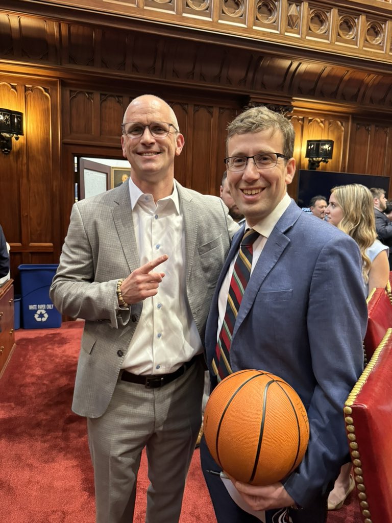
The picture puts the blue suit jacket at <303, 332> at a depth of 1.2 metres.
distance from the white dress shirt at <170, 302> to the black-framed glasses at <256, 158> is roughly 0.5 metres
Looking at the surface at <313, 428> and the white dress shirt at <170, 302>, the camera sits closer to the surface at <313, 428>.
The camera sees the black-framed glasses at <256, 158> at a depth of 1.2 metres.
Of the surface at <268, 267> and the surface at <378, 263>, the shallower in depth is the surface at <268, 267>.
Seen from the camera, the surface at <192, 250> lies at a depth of 1.5 metres.
